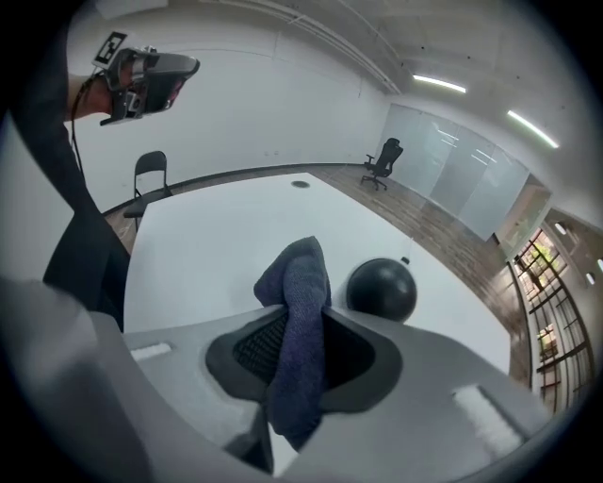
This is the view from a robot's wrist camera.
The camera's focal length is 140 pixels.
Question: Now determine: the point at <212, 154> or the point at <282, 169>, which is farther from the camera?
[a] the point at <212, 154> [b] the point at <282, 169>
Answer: [b]

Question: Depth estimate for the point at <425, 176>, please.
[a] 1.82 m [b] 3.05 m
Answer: [b]

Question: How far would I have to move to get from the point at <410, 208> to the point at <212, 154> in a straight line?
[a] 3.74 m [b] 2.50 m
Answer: [a]

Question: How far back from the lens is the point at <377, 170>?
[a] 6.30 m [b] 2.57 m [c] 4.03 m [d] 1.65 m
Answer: [b]

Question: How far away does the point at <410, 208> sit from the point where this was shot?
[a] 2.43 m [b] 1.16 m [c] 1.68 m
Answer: [a]

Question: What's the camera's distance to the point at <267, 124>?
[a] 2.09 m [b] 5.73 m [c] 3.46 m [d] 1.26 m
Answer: [a]

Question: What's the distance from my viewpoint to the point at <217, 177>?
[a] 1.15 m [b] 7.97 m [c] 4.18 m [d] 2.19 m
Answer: [d]

